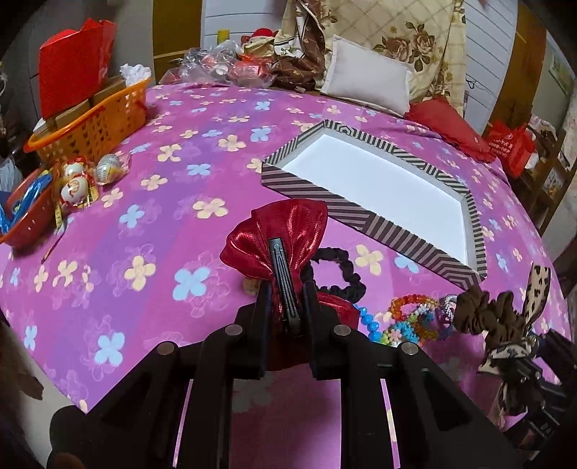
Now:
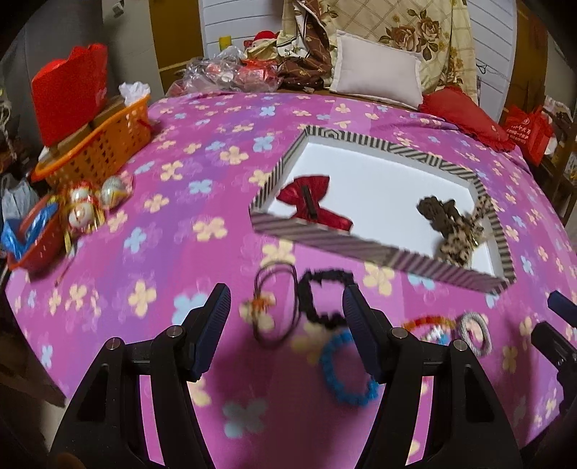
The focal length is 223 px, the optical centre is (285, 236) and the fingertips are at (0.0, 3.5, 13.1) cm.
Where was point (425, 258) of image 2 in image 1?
[414, 236]
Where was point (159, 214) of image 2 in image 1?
[157, 192]
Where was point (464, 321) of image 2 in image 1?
[447, 302]
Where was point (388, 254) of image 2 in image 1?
[384, 227]
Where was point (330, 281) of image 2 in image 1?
[327, 261]
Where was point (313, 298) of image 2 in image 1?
[313, 272]
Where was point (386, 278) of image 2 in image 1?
[376, 260]
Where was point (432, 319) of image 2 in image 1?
[418, 298]
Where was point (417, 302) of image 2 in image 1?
[404, 282]
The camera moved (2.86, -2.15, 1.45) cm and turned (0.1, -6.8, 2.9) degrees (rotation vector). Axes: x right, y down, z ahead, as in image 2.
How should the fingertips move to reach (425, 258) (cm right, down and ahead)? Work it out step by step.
Match in image 1: (414, 236)
Lens distortion: too large to triangulate
Estimated depth: about 18.1 cm
Right of the camera: about 13.4 cm
Down from the camera: about 2.1 cm
From the fingertips = (right, down, depth) - fingertips = (13.4, 2.1, 18.1) - (0.0, 3.5, 13.1) = (13.4, -1.4, 5.0) cm
If I closed now, would that point be between the fingertips? no
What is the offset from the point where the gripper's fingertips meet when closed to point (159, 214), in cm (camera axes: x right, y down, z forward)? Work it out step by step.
Match in image 1: (157, 192)
Lens distortion: large, but it has little effect on this depth
Without the rotation = (157, 192) rotated by (-0.1, 6.8, -2.9) degrees = (188, 200)
Parallax in x = 188 - 159 = 29 px
Pixels from centre = 188 - 285 = -97 px
Depth = (focal length * move right - pixels from centre * move ahead) / parallax = (223 * 2.86 - (-97) * 1.45) / 29 = (637.78 - (-140.65)) / 29 = 778.43 / 29 = 26.8 cm
Right of the camera: about -17.1 cm
Down from the camera: about -2.9 cm
From the fingertips = (right, down, depth) - fingertips = (-17.1, -2.9, 26.8) - (0.0, 3.5, 13.1) = (-17.1, -6.4, 13.7) cm
If I closed now, would that point be between the fingertips? no
